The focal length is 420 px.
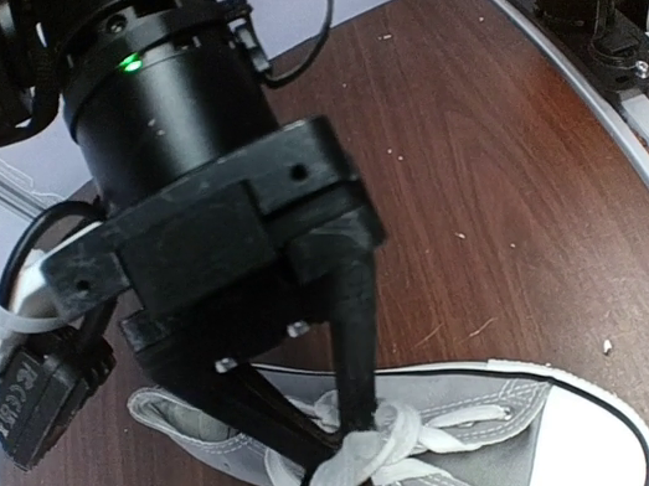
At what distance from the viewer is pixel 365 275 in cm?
9.9

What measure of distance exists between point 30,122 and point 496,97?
0.925 ft

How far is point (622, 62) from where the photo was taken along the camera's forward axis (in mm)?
222

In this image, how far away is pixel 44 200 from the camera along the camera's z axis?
1.997 feet

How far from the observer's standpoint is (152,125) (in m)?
0.09

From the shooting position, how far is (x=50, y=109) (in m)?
0.11

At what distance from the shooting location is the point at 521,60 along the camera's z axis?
0.28 meters

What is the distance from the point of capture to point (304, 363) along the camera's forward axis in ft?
0.81

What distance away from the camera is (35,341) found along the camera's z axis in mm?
105

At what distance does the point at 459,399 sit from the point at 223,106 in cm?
14.5

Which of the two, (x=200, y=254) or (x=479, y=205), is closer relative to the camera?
(x=200, y=254)

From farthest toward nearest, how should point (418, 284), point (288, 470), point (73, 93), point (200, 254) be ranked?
point (418, 284), point (288, 470), point (73, 93), point (200, 254)

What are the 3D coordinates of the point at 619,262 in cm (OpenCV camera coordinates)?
(15.9, 0.9, 18.6)

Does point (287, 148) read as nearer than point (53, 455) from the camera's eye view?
Yes

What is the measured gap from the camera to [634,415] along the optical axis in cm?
12.1

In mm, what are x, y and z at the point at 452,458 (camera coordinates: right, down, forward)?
(51, 85, 145)

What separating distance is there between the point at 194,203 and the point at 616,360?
20.3cm

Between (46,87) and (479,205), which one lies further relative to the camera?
(479,205)

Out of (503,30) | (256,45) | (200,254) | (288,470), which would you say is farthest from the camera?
(503,30)

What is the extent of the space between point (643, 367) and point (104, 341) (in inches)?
9.27

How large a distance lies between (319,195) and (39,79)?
0.10 m

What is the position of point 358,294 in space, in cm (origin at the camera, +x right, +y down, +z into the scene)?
(0.8, 1.2, 10.1)

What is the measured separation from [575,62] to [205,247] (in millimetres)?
302
